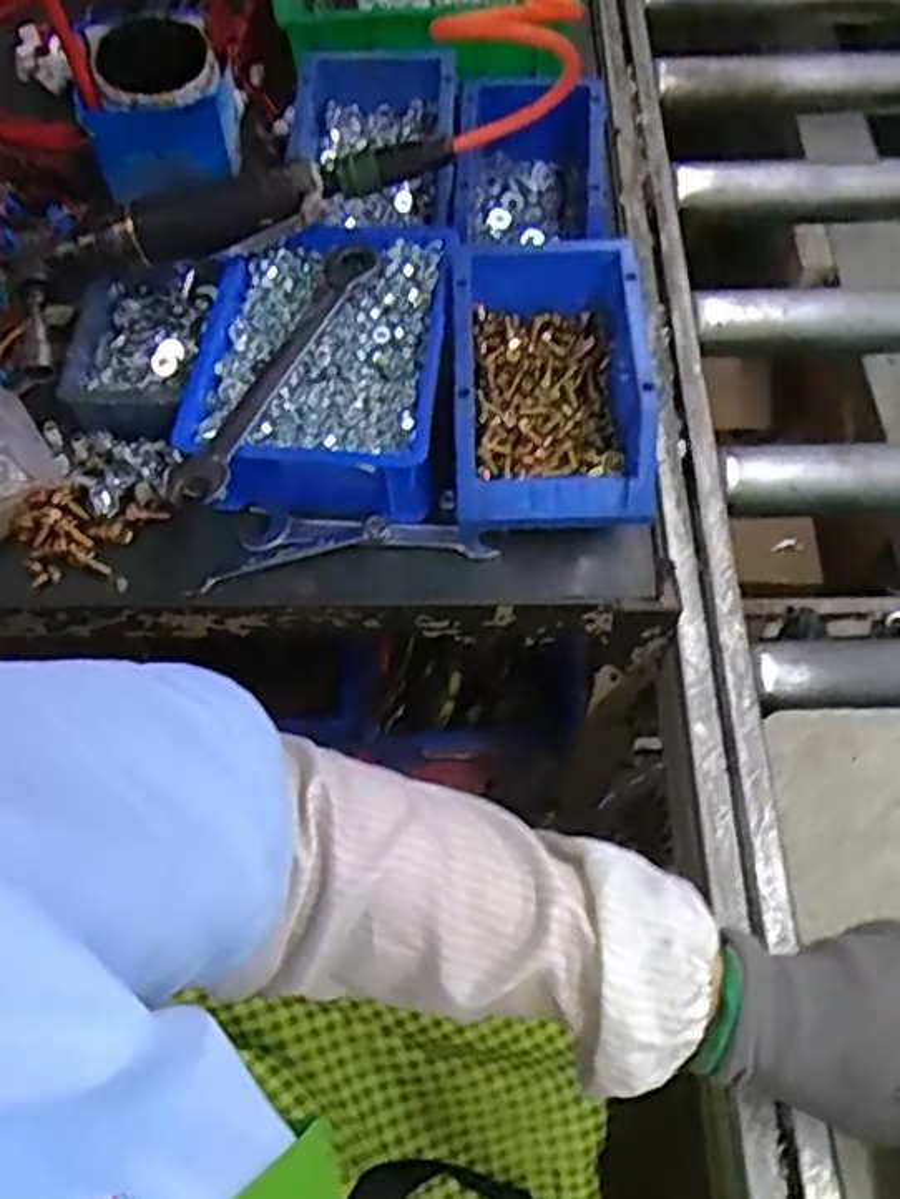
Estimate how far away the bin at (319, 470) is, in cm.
60.6
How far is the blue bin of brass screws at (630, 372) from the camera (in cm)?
58.4
